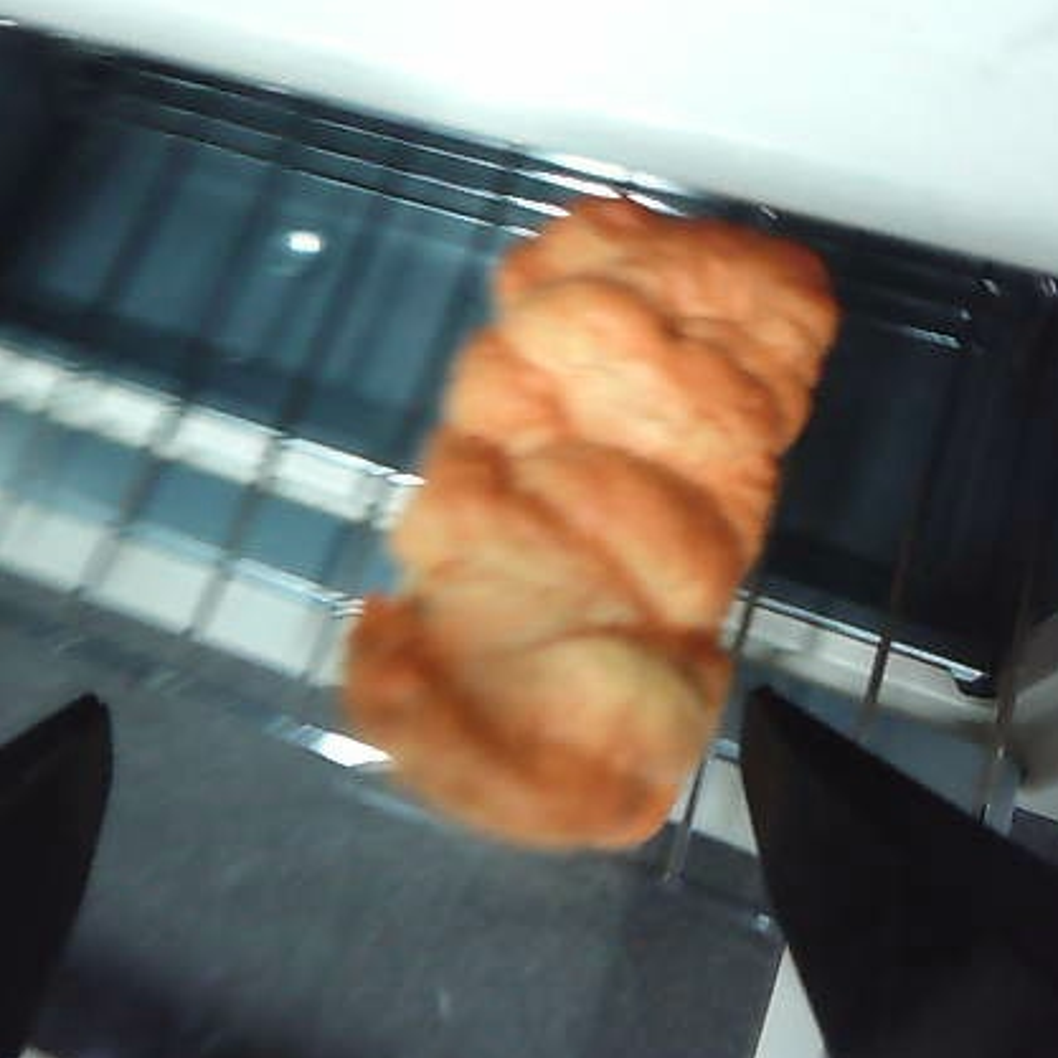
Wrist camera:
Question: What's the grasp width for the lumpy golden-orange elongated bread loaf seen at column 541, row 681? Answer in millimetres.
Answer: ~50 millimetres

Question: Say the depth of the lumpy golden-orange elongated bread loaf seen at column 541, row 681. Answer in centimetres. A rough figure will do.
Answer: ~16 centimetres

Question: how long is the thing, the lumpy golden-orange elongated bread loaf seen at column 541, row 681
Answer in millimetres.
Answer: ~101 millimetres

